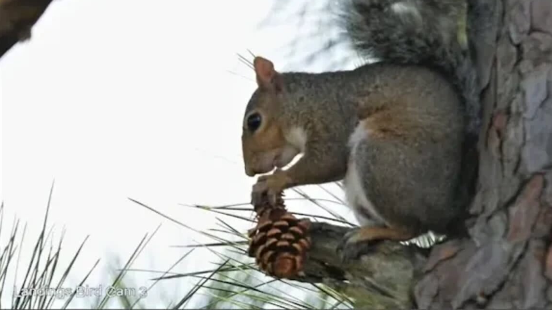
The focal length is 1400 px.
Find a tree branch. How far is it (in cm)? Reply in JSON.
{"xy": [364, 270], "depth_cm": 98.6}
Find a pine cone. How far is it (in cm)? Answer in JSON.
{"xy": [279, 241], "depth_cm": 97.0}
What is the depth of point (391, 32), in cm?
107.1
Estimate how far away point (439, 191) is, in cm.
103.8
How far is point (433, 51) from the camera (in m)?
1.08
